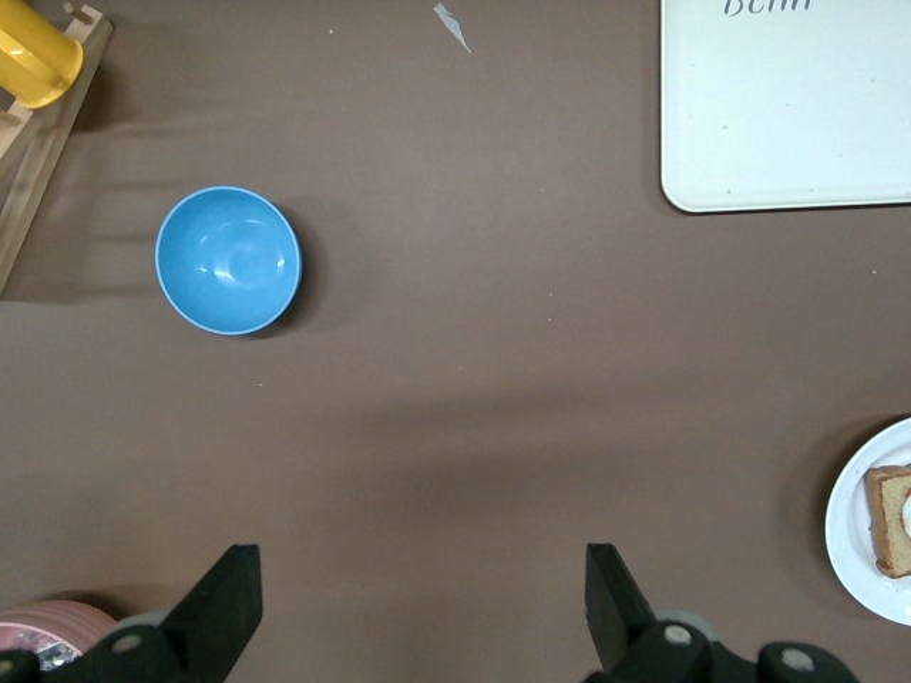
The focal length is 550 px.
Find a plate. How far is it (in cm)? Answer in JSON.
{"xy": [880, 594], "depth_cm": 55.4}
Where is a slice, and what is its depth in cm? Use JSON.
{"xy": [887, 483], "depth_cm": 52.9}
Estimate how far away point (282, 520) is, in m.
0.582
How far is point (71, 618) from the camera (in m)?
0.549
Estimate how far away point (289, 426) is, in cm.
56.9
